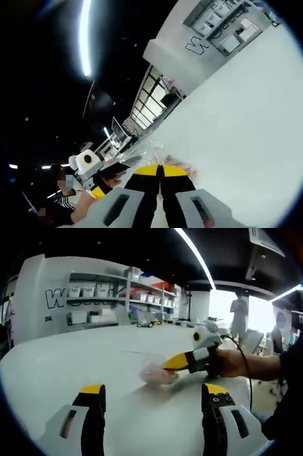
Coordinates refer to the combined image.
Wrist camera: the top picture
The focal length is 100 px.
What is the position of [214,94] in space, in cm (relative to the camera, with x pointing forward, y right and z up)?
(35.7, 23.3, 9.6)

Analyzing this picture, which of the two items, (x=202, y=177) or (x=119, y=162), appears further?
(x=119, y=162)

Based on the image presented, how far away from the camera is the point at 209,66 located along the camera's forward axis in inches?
82.03

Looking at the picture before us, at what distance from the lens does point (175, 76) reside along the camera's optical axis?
8.630 feet

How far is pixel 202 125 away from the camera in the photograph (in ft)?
0.807

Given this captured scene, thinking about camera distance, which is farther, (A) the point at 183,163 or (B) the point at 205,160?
(A) the point at 183,163

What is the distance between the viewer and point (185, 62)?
2.296 metres

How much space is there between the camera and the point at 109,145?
18.252 ft

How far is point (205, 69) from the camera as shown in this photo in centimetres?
217.4

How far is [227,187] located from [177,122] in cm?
48.6

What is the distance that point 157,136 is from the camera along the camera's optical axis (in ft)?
2.155

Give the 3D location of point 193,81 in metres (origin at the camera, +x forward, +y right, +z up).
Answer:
(2.460, 0.972, 1.007)

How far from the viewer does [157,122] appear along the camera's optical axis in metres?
2.721

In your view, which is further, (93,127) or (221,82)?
(93,127)

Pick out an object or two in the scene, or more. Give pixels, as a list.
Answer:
- bag (154, 151)
- wide white table (246, 109)

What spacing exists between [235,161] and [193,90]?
2.803 metres

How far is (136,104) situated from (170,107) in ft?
10.594

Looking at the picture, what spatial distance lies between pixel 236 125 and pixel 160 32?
320.9 centimetres
